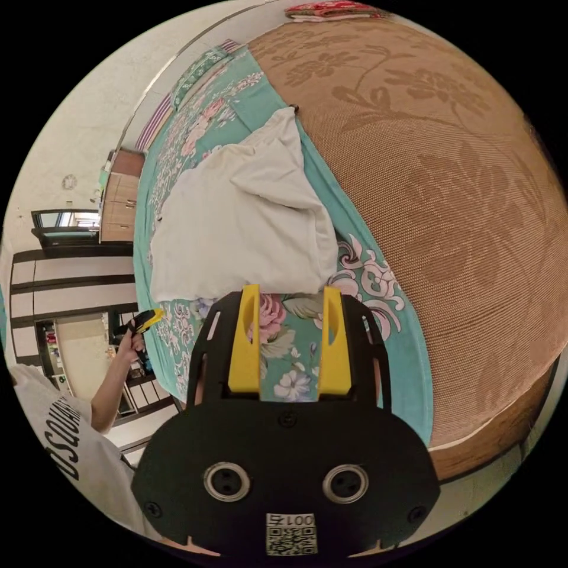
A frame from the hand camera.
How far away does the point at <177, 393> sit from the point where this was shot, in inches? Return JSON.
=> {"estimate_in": 18.7}
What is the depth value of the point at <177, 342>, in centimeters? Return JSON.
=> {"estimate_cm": 42.6}
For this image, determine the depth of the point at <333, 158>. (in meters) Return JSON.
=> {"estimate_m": 0.166}
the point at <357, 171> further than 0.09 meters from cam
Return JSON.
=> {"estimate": true}
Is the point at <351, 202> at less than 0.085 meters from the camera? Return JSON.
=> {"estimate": false}
